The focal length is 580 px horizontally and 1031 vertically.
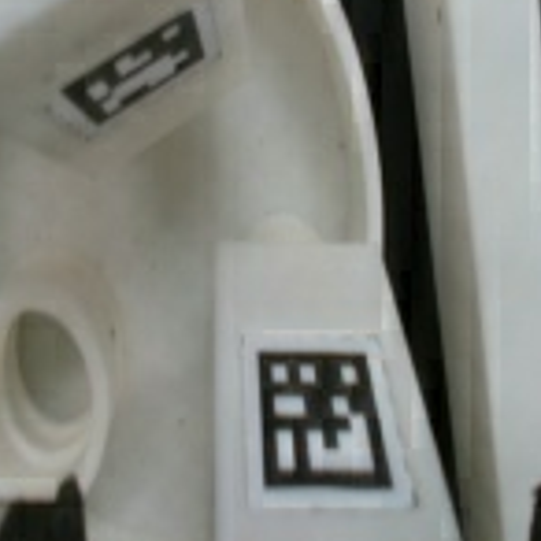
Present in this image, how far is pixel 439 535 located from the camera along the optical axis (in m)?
0.09

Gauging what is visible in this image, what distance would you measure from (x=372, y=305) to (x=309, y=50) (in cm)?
4.4

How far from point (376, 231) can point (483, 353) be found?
3.2 cm

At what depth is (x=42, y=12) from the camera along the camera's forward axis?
62 millimetres

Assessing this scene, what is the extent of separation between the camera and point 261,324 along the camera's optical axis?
0.356ft

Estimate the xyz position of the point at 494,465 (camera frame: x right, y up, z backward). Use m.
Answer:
(0.055, -0.027, -0.145)

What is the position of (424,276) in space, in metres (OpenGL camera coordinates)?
(0.044, -0.001, -0.168)

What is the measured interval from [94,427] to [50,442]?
22mm

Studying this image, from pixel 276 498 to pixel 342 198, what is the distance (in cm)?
6.9

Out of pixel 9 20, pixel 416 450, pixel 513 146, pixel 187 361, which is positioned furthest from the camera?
pixel 187 361

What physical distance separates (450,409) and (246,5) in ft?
0.29

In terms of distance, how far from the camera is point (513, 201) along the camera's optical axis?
0.14 metres

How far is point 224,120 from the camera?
5.81 inches

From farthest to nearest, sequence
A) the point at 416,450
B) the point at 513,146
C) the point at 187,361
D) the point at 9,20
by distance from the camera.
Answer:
the point at 187,361, the point at 513,146, the point at 416,450, the point at 9,20

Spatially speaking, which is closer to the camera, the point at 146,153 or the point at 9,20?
the point at 9,20

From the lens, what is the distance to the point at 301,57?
143 millimetres

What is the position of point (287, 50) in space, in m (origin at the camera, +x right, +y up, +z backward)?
(0.004, 0.031, -0.143)

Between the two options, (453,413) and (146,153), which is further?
(453,413)

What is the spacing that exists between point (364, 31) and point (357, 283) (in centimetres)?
5.5

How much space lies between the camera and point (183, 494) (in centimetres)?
15.6

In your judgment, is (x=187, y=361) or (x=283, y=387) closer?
(x=283, y=387)

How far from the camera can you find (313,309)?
11.2 centimetres

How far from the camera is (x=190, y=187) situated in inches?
5.87
